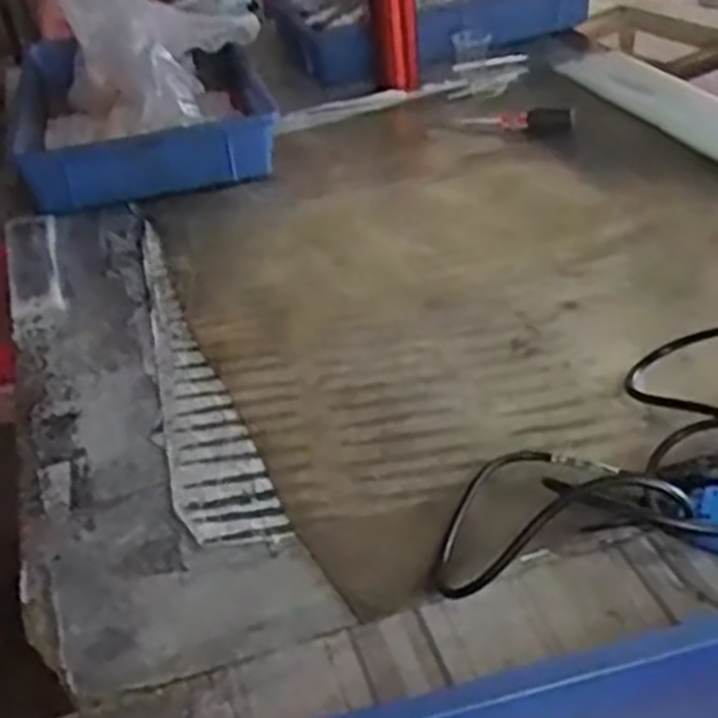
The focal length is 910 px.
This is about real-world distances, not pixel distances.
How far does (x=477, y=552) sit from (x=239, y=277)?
41.0cm

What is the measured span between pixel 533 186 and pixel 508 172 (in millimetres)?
39

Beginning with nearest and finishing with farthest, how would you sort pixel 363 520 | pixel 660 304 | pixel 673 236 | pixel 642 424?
pixel 363 520, pixel 642 424, pixel 660 304, pixel 673 236

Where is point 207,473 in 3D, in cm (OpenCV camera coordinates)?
(-10.4, 7.9, 62.6)

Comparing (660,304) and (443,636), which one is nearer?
(443,636)

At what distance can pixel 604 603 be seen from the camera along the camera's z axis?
20.57 inches

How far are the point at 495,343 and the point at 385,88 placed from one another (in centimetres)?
59.1

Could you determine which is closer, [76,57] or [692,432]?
[692,432]

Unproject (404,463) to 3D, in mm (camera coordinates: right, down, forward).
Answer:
(31, 73, 630)

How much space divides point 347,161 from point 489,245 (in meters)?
0.29

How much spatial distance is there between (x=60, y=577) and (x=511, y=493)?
0.29 meters

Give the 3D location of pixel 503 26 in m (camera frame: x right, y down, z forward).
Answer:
(0.195, -0.451, 1.227)

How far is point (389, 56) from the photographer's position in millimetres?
1179

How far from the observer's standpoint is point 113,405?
0.70 m

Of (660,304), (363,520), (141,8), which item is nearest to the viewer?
(363,520)

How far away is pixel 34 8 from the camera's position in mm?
2427

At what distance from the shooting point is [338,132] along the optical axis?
1.09 metres

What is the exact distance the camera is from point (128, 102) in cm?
110.0

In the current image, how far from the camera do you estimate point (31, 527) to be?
23.78 inches

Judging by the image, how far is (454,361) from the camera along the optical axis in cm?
72.7

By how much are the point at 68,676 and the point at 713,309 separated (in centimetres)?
54.7

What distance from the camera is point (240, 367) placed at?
73.1 cm

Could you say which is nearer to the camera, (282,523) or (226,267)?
(282,523)
